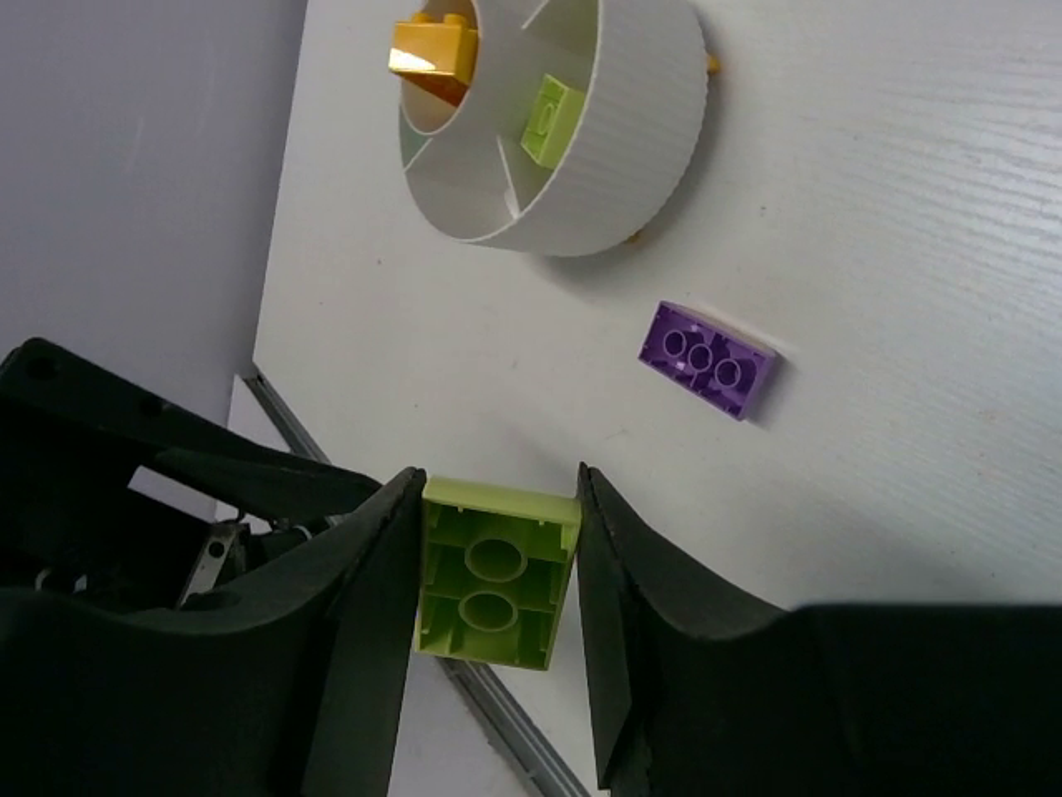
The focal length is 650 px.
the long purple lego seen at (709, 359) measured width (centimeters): 3.3
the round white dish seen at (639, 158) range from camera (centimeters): 28.2
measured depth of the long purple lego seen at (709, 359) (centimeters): 30.7
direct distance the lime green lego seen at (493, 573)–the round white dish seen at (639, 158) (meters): 0.210
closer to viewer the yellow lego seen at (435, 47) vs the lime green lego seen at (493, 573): lime green lego
